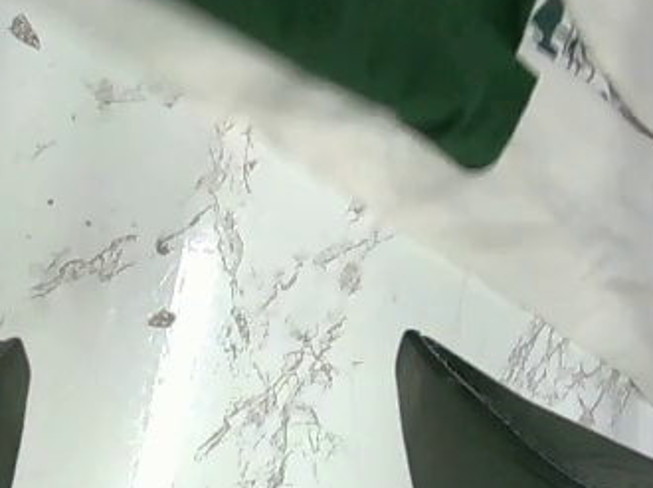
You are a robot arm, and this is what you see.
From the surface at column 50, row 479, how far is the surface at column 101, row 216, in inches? about 3.4 in
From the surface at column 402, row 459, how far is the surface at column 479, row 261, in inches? about 4.0 in
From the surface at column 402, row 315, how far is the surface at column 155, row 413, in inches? about 5.2 in
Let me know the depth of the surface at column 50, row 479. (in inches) about 9.4 in
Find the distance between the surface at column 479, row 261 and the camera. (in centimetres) about 39.2 cm
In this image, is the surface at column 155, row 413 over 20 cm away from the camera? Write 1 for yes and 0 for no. 1
